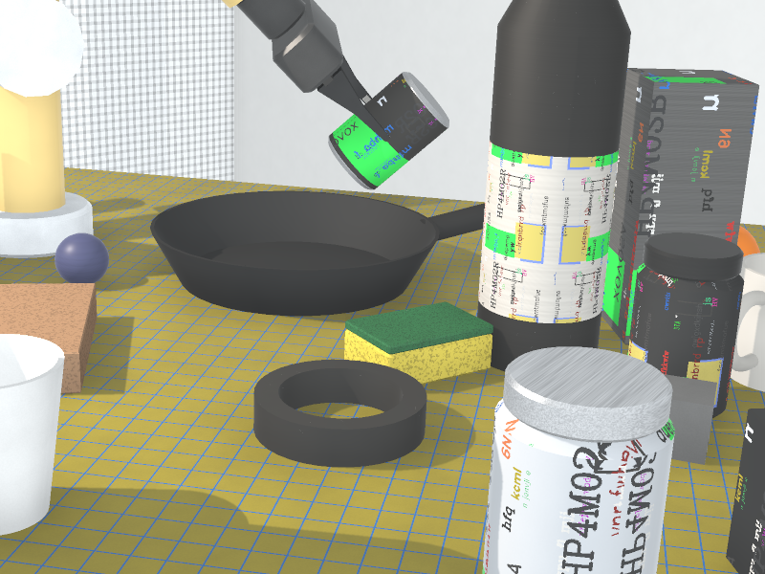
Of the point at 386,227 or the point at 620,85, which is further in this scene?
the point at 386,227

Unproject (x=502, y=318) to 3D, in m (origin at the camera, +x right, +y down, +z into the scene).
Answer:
(0.083, 0.021, 0.823)

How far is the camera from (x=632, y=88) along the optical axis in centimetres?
87.3

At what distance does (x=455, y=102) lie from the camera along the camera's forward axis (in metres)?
3.896

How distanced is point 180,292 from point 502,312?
284 mm

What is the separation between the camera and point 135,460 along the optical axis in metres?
0.683

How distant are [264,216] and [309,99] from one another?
3415 millimetres

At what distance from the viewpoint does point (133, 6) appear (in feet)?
14.384

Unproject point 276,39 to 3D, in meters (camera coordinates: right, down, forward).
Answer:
(-0.103, -0.242, 1.168)

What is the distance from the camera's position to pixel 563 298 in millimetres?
806

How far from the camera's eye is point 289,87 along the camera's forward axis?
4524mm

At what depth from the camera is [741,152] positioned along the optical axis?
852 millimetres

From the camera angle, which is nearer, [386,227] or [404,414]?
[404,414]

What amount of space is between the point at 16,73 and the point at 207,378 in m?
0.353

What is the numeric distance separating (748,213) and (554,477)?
2866mm

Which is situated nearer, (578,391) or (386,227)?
(578,391)

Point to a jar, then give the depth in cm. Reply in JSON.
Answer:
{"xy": [688, 308], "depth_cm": 73.0}

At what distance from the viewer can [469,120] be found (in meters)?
3.866
